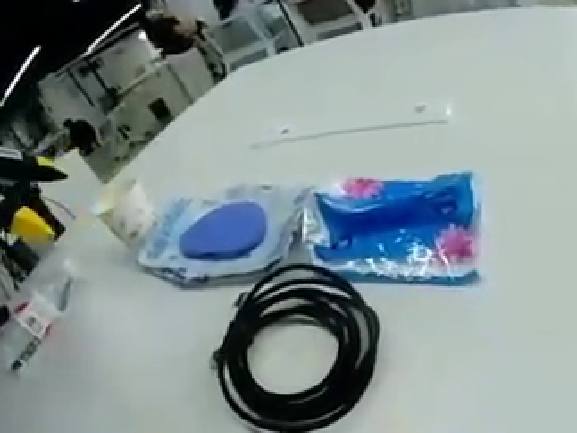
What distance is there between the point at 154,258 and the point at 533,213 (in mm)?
376

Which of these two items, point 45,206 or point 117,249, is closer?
point 117,249

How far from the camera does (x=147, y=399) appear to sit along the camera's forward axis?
260mm

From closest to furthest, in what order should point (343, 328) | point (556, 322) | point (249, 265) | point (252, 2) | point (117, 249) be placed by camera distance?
point (556, 322) < point (343, 328) < point (249, 265) < point (117, 249) < point (252, 2)

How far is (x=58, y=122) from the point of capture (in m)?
4.549

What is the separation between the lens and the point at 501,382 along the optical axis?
165mm

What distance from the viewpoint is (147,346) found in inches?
12.30

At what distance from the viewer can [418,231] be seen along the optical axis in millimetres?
264

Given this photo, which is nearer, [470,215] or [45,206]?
[470,215]

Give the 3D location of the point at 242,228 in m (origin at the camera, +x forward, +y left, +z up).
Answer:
(0.367, 0.045, -0.011)

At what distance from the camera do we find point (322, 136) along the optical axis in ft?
1.589

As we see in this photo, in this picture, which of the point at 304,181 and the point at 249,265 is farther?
the point at 304,181

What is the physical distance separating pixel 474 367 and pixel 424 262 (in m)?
0.085

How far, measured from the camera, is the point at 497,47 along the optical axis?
51.6cm

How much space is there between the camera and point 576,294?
0.180 m

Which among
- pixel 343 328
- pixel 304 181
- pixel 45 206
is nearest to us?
pixel 343 328

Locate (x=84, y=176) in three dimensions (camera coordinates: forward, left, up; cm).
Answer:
(200.6, 119.3, 27.9)

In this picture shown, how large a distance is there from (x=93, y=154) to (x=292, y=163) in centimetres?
468.5

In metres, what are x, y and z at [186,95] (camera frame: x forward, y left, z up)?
(4.317, 1.199, 1.496)

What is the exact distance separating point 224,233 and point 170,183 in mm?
277

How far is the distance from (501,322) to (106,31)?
5.883 m

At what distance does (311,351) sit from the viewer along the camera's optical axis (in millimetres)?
237

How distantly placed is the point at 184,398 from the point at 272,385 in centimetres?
7.3
